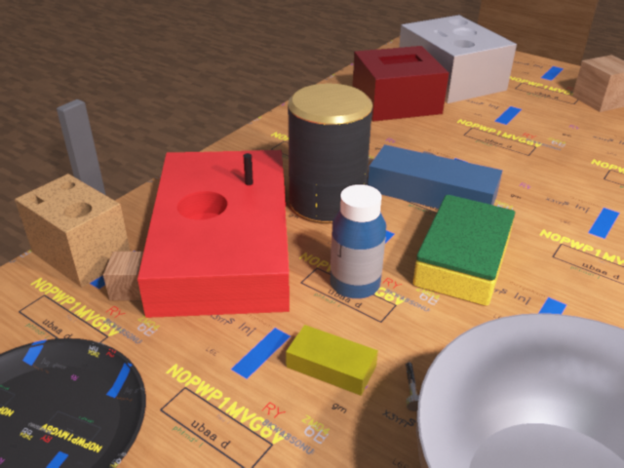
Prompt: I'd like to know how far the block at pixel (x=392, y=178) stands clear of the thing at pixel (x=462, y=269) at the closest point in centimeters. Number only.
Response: 2.2

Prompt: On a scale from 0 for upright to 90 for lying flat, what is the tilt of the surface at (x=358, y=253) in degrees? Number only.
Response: 0

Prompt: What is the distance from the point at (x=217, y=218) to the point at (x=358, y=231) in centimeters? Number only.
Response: 12.6

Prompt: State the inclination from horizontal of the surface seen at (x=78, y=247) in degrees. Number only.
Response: 90

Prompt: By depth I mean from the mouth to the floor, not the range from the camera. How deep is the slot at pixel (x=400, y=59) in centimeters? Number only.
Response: 0.5

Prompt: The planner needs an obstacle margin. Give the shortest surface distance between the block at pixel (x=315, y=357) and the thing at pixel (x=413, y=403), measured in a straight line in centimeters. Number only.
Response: 2.0

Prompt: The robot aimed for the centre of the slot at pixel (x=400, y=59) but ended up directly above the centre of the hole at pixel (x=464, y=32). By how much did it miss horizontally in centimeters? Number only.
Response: 11.7

